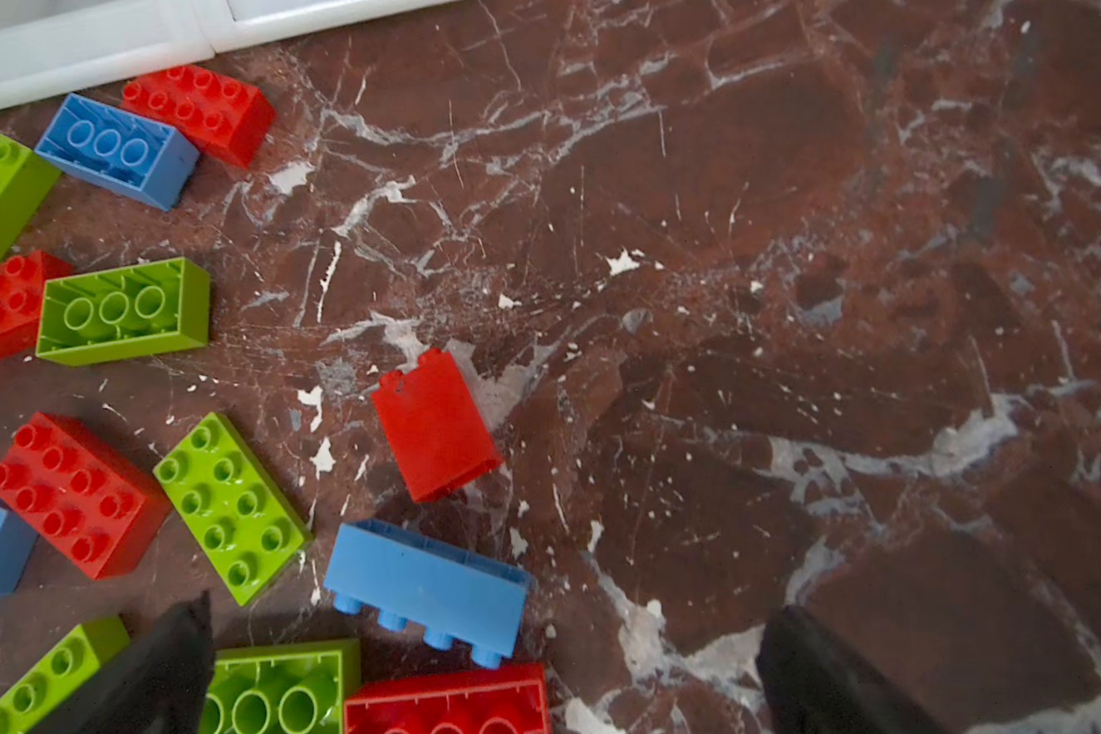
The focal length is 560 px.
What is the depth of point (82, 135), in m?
0.268
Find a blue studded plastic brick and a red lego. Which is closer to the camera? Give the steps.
Blue studded plastic brick: at (113, 148), depth ≈ 25.6 cm
Red lego: at (86, 498), depth ≈ 21.6 cm
Comparison: 21.6 < 25.6
Answer: red lego
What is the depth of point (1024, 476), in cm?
19.1
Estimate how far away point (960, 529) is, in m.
0.189
